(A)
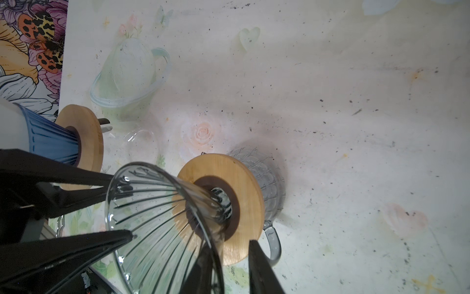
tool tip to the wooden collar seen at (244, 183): 59 millimeters
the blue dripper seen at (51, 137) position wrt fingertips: 215 millimeters to the left, then 17 millimeters up, then 128 millimeters forward
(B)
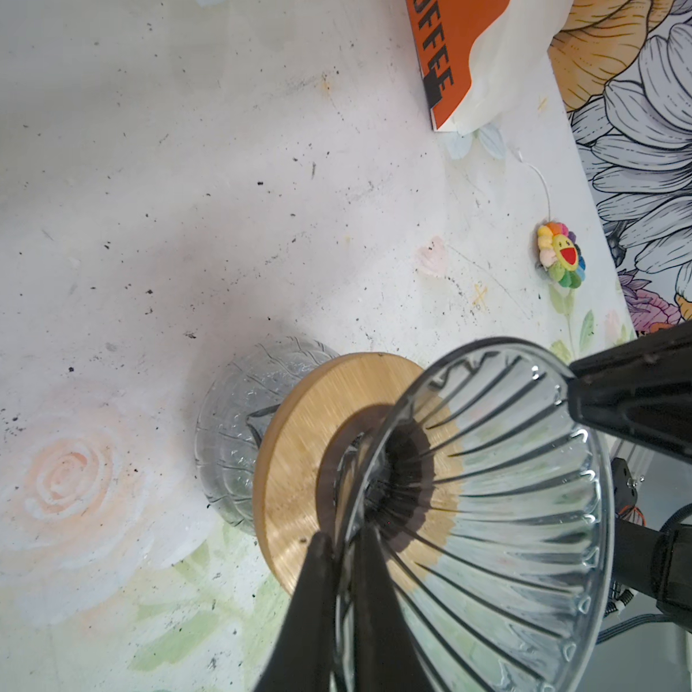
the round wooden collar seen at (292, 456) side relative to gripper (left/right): left
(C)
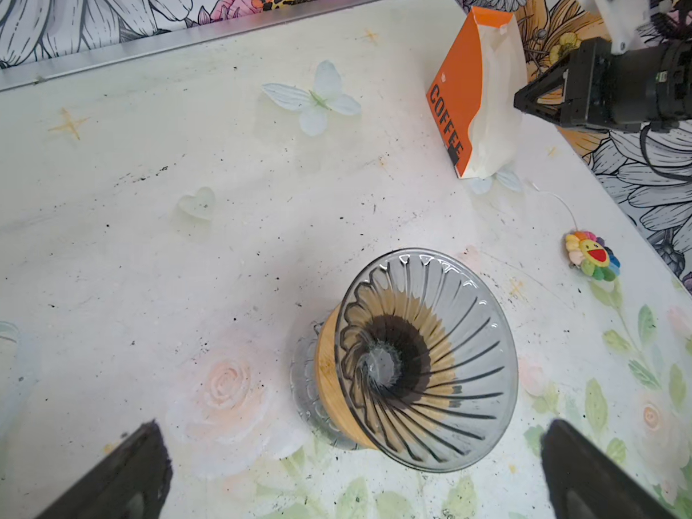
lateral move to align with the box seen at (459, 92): 127 millimeters to the right
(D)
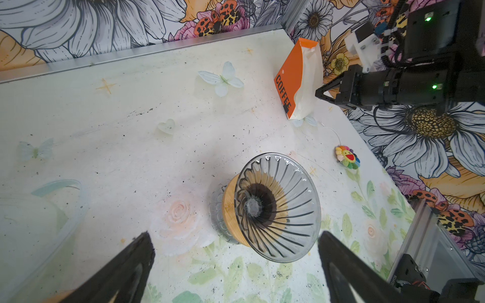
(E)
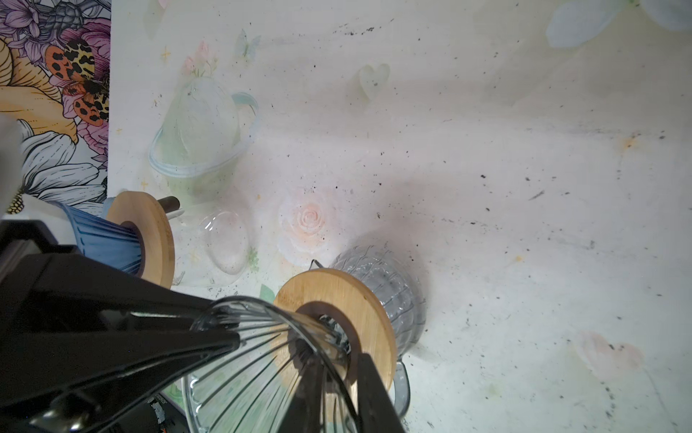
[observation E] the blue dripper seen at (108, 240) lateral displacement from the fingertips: 208 millimeters to the left
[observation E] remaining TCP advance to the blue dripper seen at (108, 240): 134 millimeters
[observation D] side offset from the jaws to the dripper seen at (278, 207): 61 millimeters to the right
